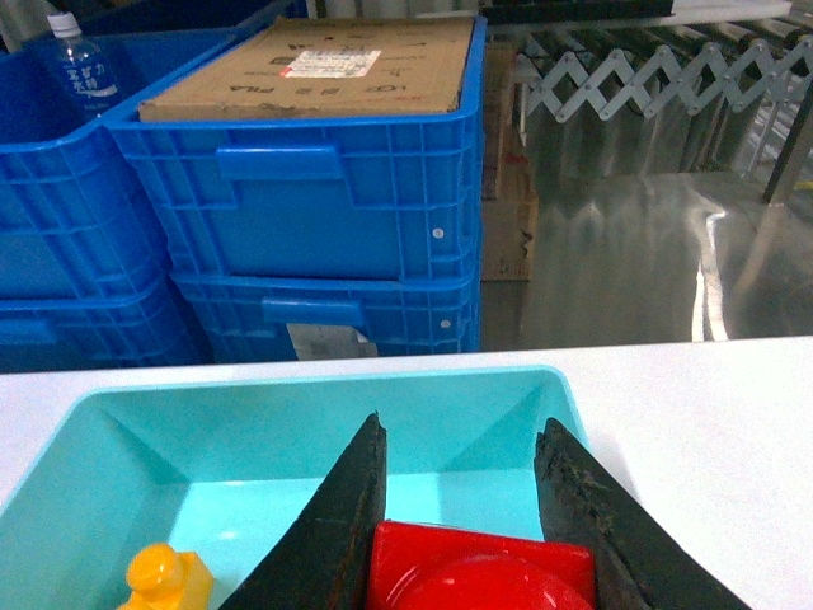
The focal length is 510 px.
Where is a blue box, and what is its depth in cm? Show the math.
Position in the image: (353, 197)
Edges: (158, 213), (480, 146)
Span in pixels = √((480 − 158)² + (213 − 146)²) = 329 px
Actual span ≈ 30.7 cm
Depth = focal length × actual span / span in pixels = 510 × 30.7 / 329 = 47.6 cm
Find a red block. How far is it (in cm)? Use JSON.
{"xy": [427, 566], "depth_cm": 6.9}
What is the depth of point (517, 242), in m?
0.958
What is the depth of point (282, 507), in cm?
36.7
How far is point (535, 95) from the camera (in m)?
1.234
